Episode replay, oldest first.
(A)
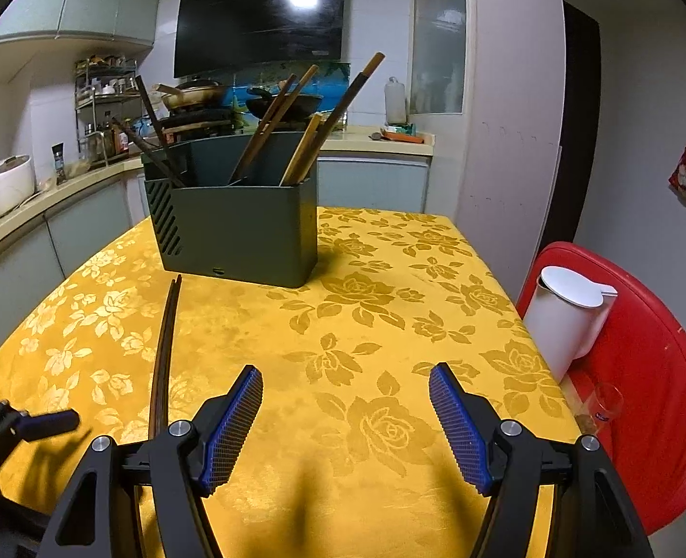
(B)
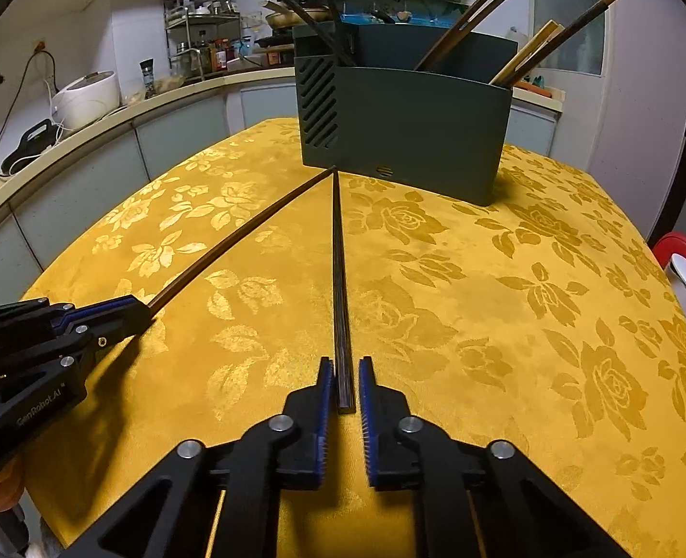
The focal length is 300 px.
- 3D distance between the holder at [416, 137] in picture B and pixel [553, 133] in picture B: 83.3 cm
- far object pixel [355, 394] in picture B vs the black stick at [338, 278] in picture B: The black stick at [338, 278] in picture B
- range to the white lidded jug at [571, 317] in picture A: 37.4 cm
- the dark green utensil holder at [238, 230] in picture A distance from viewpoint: 30.0 cm
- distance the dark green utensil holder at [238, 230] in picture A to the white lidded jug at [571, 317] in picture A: 49.8 cm
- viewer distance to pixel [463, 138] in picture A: 65.9 cm
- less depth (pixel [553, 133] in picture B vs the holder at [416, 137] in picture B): The holder at [416, 137] in picture B
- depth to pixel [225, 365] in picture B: 13.2 cm
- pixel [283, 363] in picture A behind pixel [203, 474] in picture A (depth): 17.0 cm
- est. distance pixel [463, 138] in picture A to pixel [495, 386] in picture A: 66.4 cm
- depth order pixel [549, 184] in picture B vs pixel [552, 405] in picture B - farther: Pixel [549, 184] in picture B
